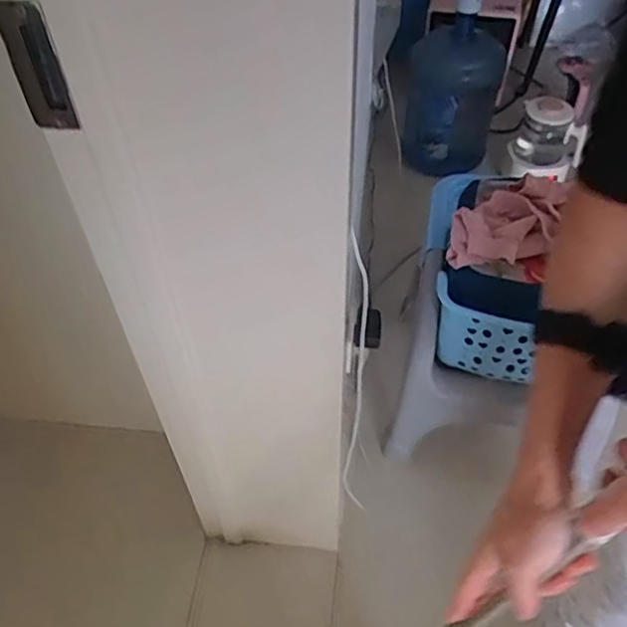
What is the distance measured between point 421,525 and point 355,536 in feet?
0.418

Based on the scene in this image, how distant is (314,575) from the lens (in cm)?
109.8

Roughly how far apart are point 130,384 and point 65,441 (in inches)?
7.97

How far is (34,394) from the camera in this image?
1.214m

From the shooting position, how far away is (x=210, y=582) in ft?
3.500

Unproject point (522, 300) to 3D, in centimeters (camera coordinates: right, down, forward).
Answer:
(31.6, -2.0, 92.0)

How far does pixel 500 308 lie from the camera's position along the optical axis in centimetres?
92.6

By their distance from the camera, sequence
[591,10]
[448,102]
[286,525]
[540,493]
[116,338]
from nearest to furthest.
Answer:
[540,493], [286,525], [116,338], [448,102], [591,10]

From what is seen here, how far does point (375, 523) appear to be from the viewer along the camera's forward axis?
1.159 meters

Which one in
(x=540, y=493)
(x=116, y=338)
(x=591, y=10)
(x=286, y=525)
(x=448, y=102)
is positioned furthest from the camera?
(x=591, y=10)

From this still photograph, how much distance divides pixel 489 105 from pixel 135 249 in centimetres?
140.1

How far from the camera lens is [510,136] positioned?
1.864 metres

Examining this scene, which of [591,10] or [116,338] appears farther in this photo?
[591,10]

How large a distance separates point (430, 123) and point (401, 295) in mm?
502

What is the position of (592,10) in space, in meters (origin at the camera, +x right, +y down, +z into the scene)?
(0.928, -1.007, 2.025)

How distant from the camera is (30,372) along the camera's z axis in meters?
1.178

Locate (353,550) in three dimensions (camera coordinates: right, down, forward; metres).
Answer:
(0.074, 0.438, 1.123)

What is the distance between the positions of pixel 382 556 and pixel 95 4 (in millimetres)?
1004

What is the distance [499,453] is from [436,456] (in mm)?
120

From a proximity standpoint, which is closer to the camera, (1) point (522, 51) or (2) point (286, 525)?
(2) point (286, 525)

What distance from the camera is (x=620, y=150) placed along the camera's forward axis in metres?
0.419

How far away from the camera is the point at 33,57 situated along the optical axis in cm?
45.4

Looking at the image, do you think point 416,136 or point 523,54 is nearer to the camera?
point 416,136
